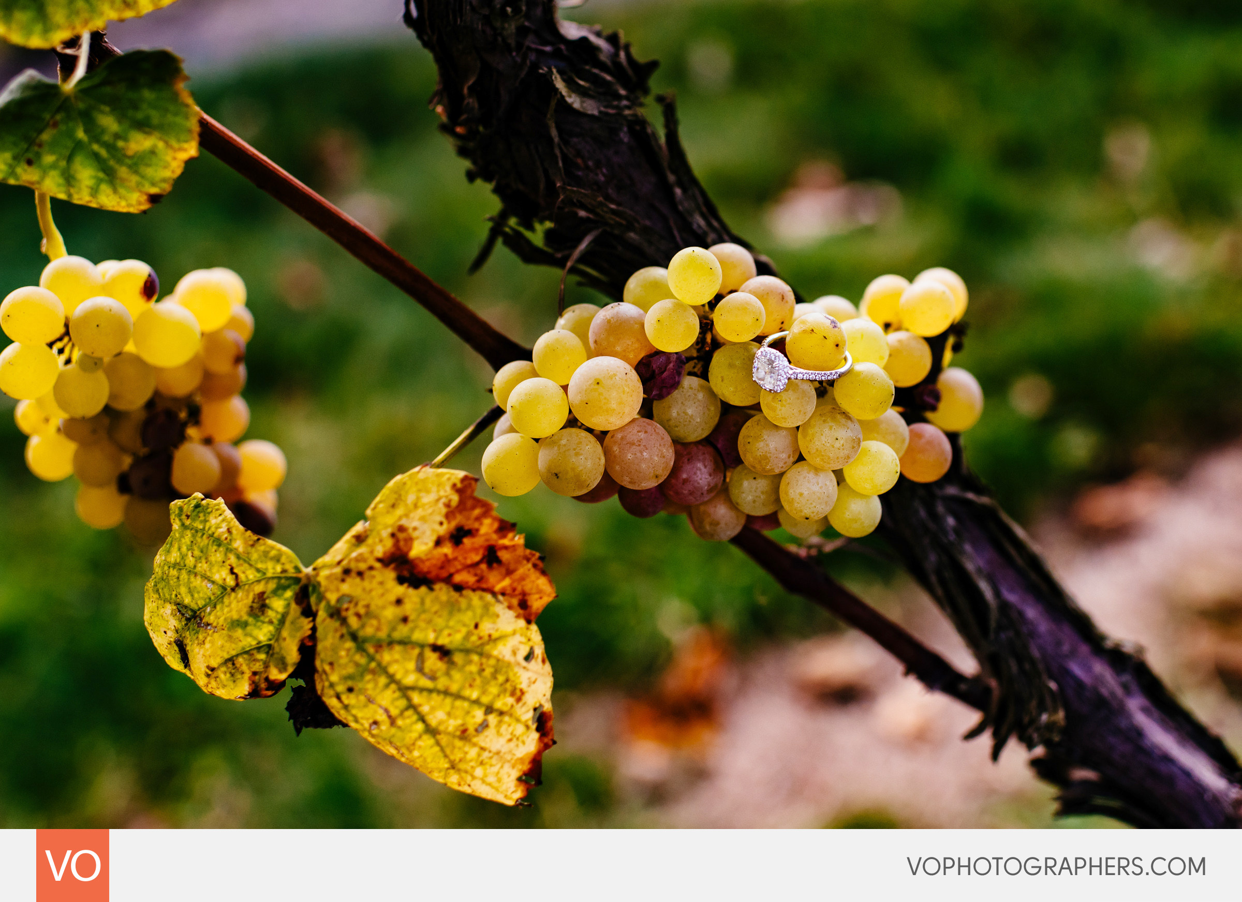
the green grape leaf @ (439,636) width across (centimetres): 6.9
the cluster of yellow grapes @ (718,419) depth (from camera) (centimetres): 26.1
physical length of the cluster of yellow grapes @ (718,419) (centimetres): 10.1
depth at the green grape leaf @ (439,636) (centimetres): 25.2
